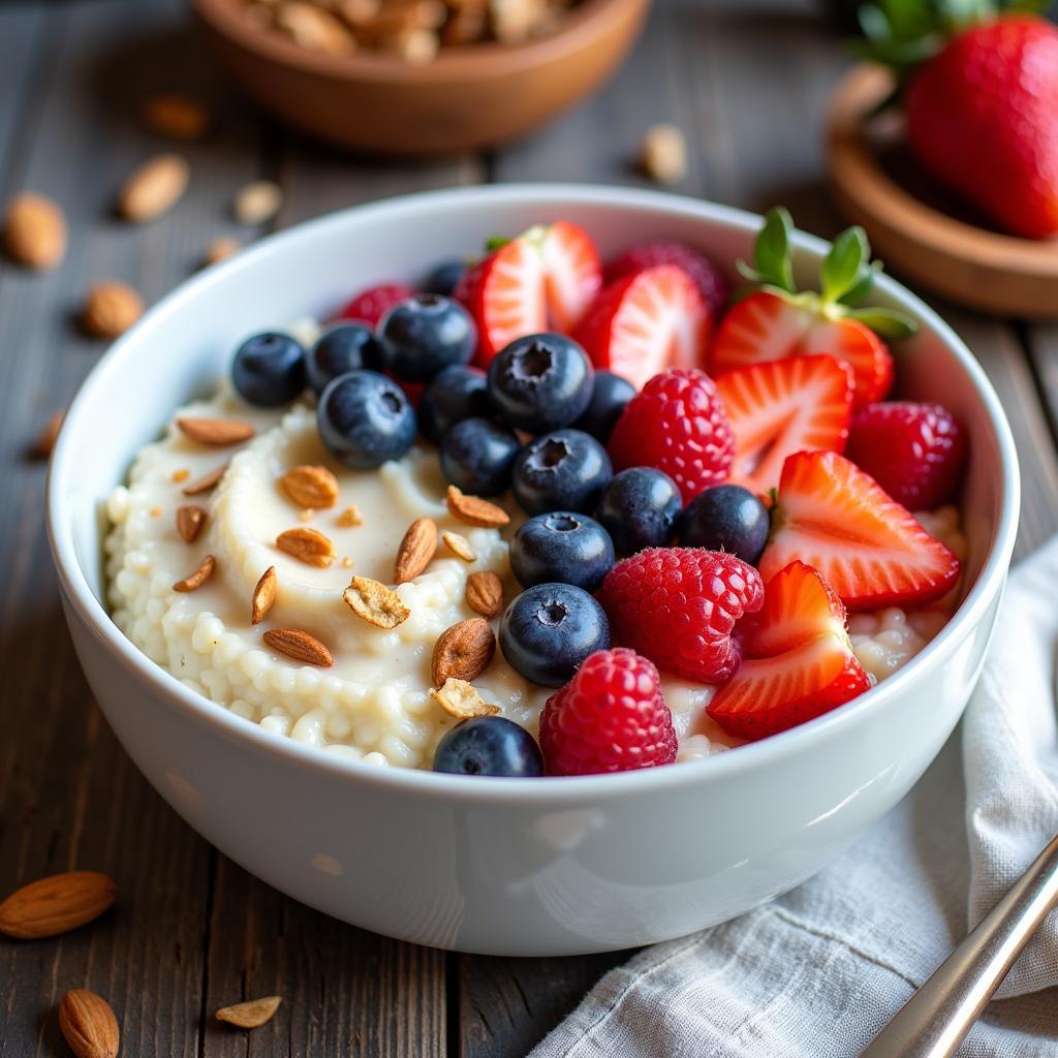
range to the sliced almond located at <215, 431>: 37.0 centimeters
the sliced strawberry located at <854, 536> distance from lens: 34.0 centimeters
the blueberry located at <553, 632> observed depth: 31.5 centimeters
Euclidean distance the raspberry located at <681, 609> to the bowl rim located at <491, 783>: 4.8 centimeters
the bowl rim located at <491, 783> distance from viewpoint: 28.7 centimeters
camera-to-raspberry located at <681, 609> distance: 31.7 centimeters
the blueberry located at <553, 632> to the sliced strawberry located at <854, 536> straight line: 5.9 centimeters
